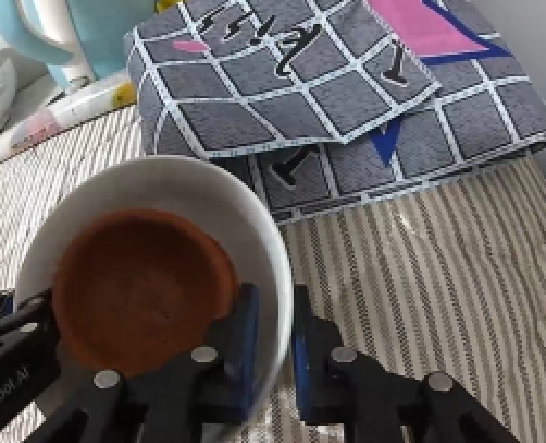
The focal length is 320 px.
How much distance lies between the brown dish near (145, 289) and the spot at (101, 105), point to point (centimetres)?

19.6 centimetres.

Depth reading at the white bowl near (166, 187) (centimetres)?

13.3 centimetres.

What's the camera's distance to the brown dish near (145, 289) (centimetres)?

12.2 centimetres.

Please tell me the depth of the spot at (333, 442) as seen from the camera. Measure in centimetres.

11.5 centimetres.

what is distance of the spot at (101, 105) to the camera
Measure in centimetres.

23.3 centimetres.

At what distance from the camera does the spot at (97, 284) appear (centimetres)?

11.4 centimetres.

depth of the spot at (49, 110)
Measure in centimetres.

23.1 centimetres.

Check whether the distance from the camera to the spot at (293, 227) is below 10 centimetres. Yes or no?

No.

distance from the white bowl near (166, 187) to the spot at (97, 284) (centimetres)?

5.2 centimetres.

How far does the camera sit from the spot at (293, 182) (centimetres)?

16.8 centimetres.

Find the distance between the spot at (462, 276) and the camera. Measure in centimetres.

14.1 centimetres.

